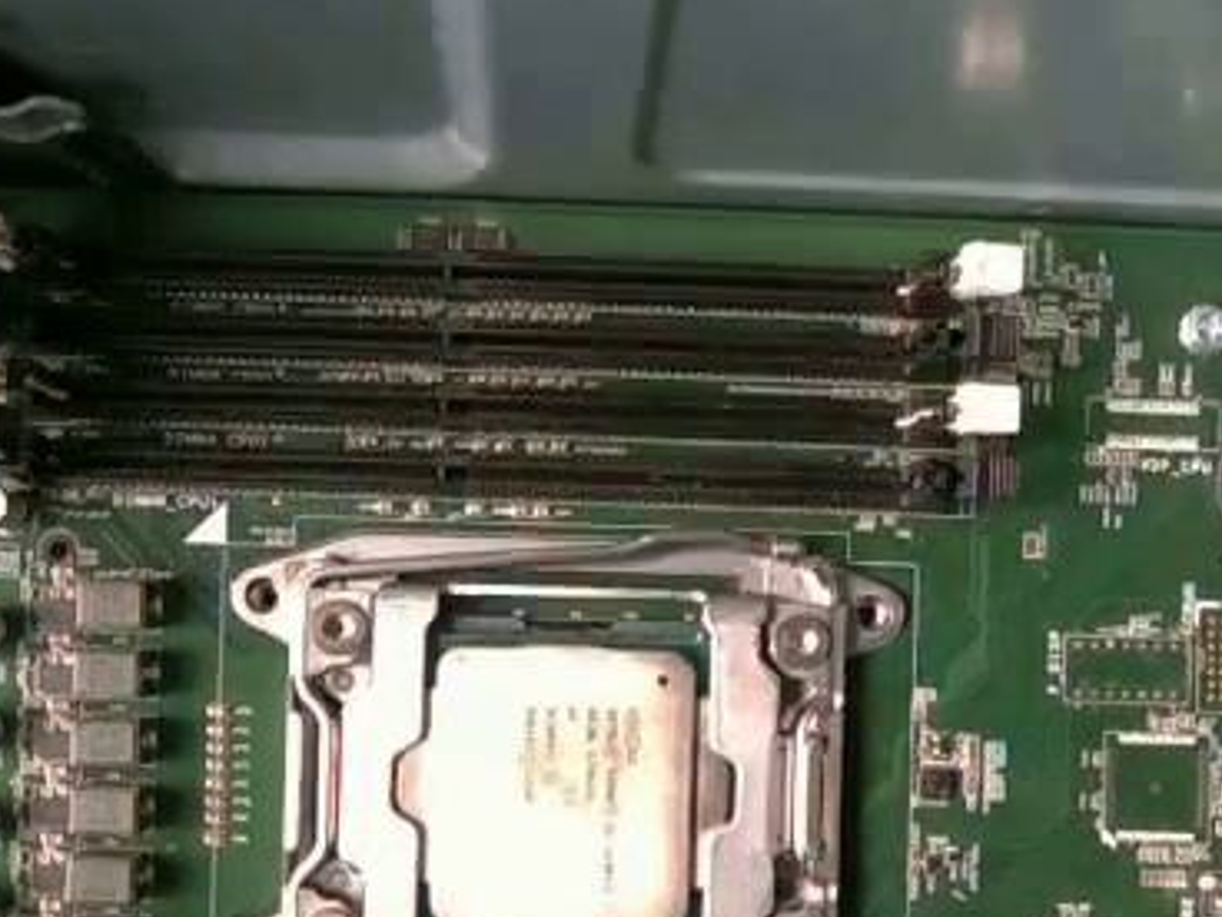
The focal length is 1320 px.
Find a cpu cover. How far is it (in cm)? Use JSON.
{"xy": [762, 785], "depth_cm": 19.6}
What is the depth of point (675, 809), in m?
0.195
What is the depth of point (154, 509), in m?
0.202
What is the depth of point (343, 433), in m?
0.202
